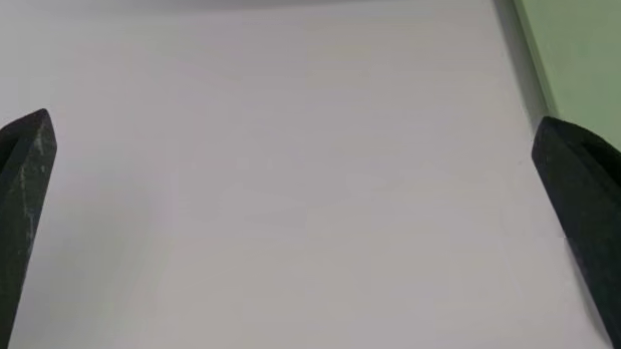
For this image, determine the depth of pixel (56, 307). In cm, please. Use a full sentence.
In camera coordinates, pixel (56, 307) has a depth of 29.2 centimetres.
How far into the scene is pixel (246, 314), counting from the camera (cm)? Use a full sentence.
Pixel (246, 314) appears at a camera distance of 30.4 centimetres.
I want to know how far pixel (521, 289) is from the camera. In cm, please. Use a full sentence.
Relative to the camera, pixel (521, 289) sits at a depth of 32.9 centimetres.
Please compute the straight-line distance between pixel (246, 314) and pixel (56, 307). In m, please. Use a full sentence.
From pixel (246, 314) to pixel (56, 307) it is 0.088 metres.
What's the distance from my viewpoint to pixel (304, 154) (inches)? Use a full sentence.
Relative to the camera, pixel (304, 154) sits at a depth of 13.3 inches.
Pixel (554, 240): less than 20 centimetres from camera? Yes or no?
No.
